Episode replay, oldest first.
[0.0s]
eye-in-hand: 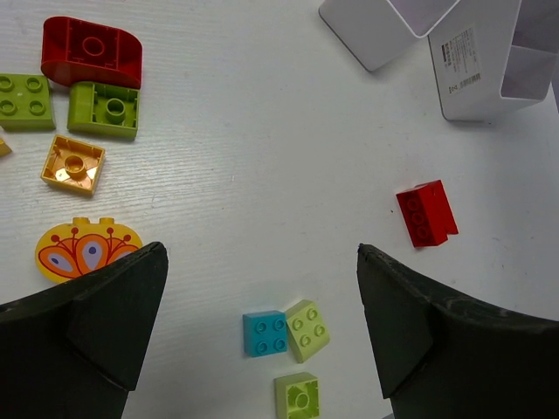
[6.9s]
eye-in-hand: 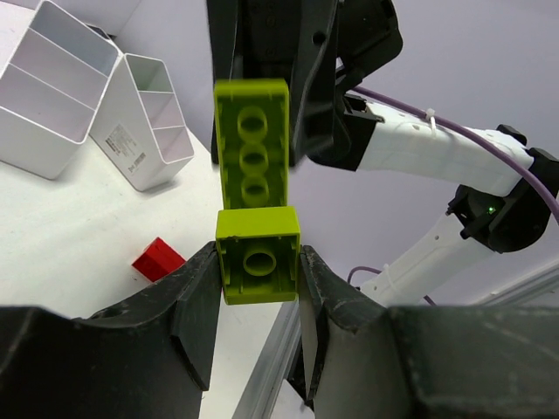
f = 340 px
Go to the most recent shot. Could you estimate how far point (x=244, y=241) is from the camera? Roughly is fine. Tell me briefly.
138 mm from the camera.

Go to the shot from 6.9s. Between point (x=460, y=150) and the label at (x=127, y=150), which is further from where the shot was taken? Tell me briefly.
The label at (x=127, y=150) is further.

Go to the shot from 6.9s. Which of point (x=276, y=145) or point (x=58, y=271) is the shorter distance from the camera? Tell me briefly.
Point (x=276, y=145), it seems.

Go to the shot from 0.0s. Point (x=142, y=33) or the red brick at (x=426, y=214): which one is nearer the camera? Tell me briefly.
Pretty sure it's point (x=142, y=33).

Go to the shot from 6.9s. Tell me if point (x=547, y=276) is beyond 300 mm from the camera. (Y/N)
Y

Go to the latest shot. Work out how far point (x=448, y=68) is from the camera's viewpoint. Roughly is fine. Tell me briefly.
Close to 645 mm.

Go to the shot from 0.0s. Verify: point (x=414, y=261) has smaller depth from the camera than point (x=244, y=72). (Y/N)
N

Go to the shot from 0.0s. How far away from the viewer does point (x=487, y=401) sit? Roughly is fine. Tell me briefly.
I'd estimate 62 mm.

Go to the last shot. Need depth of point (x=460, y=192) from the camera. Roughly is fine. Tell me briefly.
Depth: 446 mm.

